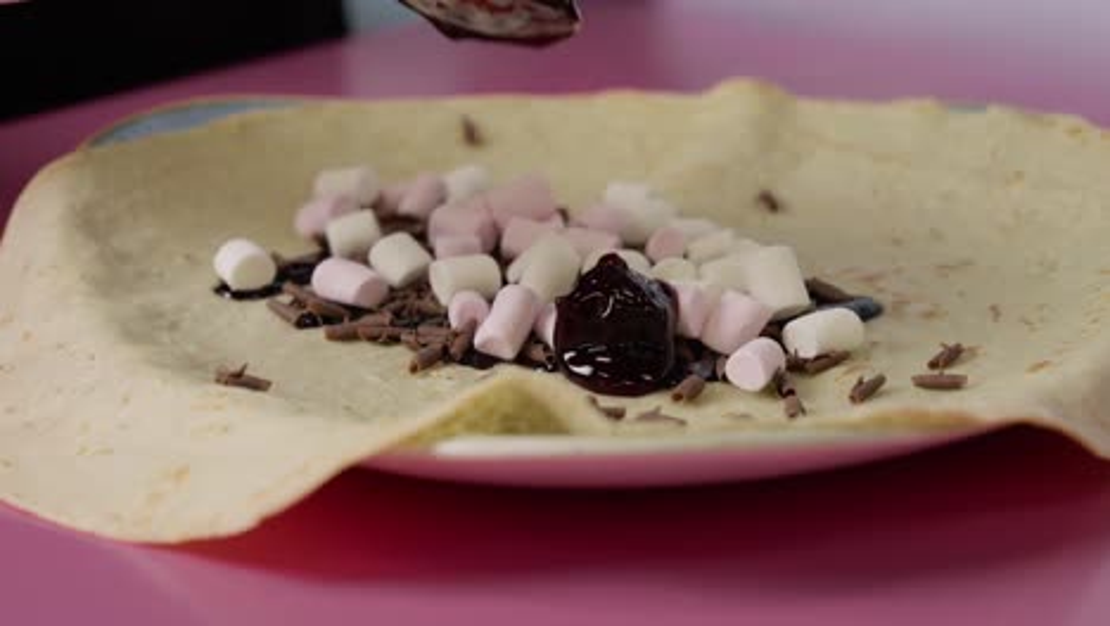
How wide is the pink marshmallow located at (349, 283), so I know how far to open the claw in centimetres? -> It measures about 0.8 cm.
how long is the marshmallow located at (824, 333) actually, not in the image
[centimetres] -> Best guess, 1.5 cm.
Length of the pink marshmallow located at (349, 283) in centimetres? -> I make the pink marshmallow located at (349, 283) about 1.5 cm.
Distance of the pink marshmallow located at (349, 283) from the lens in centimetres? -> Around 56.9 cm.
